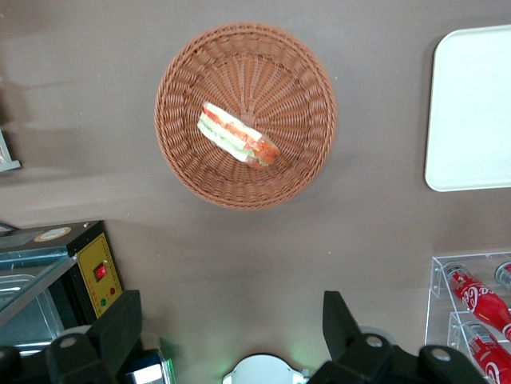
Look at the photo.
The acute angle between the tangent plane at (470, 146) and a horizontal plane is 1°.
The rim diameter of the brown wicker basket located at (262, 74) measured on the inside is 0.273 metres.
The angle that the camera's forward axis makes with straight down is 17°.
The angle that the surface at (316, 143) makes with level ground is 57°.
